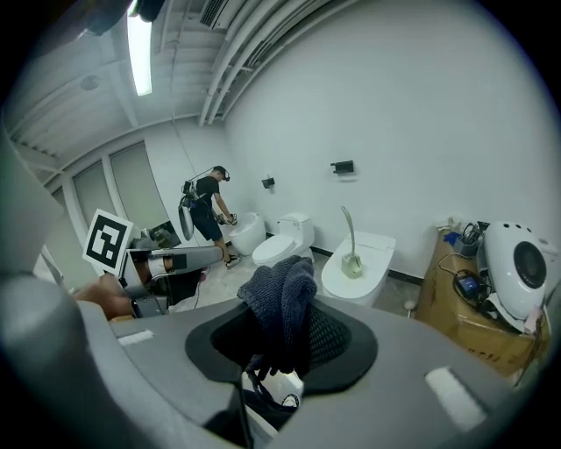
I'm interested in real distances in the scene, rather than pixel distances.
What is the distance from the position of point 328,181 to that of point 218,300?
184.0 cm

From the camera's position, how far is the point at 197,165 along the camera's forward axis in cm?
217.0

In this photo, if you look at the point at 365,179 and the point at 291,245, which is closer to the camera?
the point at 365,179

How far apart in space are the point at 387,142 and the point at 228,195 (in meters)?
2.694

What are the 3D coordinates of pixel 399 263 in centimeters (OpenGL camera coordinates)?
(113.1, -33.5, -98.8)

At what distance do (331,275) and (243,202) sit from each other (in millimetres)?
2514

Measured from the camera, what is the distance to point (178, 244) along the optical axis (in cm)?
225.4

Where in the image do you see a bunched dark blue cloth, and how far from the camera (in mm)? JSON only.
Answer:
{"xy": [281, 298], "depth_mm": 87}

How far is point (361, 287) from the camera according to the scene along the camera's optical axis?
2.092 feet

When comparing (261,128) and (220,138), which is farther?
(220,138)

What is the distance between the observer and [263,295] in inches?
3.35

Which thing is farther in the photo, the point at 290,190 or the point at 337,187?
the point at 290,190

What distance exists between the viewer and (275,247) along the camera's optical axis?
4.429 feet

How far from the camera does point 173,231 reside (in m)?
2.170

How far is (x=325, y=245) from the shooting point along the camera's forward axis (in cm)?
166.6

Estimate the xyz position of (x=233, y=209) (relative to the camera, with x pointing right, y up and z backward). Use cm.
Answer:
(-101.0, 41.4, -272.6)

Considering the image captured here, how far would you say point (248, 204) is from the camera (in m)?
2.857

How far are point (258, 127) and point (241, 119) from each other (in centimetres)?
51.6
